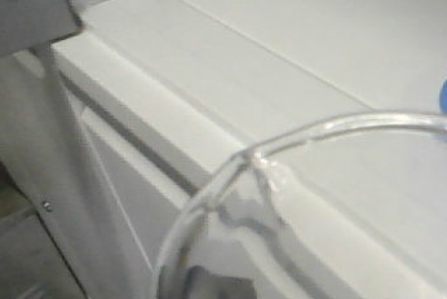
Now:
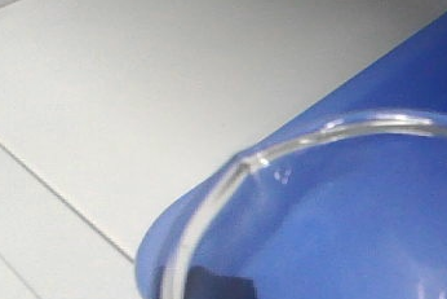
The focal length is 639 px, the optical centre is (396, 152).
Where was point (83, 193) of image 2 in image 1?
[349, 79]
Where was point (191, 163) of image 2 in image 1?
[430, 61]
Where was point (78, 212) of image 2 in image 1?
[350, 92]
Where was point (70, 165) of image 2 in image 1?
[330, 59]
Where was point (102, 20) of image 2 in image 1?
out of view
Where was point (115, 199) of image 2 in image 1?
[377, 84]
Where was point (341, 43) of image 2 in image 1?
out of view
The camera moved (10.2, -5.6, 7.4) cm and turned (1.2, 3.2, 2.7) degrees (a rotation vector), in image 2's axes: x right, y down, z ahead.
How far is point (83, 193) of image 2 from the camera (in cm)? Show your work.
Match in image 1: (349, 79)
Lens distortion: small
Without the rotation = (349, 79) rotated by (-1.2, -3.2, -2.7) degrees = (310, 95)
Parallax in x = 310 − 83 = 227 px
Pixels from centre = 310 − 396 = -86 px
Depth = (focal length × move right − pixels from centre × move ahead) ÷ parallax = (639 × 10.2 − (-86) × 7.4) ÷ 227 = (6517.8 − (-636.4)) ÷ 227 = 7154.2 ÷ 227 = 31.5 cm
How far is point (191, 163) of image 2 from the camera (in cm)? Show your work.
Match in image 1: (430, 61)
Lens distortion: small
Without the rotation = (430, 61) rotated by (-1.2, -3.2, -2.7) degrees = (390, 74)
Parallax in x = 390 − 191 = 199 px
Pixels from centre = 390 − 396 = -6 px
Depth = (focal length × move right − pixels from centre × move ahead) ÷ parallax = (639 × 10.2 − (-6) × 7.4) ÷ 199 = (6517.8 − (-44.4)) ÷ 199 = 6562.2 ÷ 199 = 33.0 cm
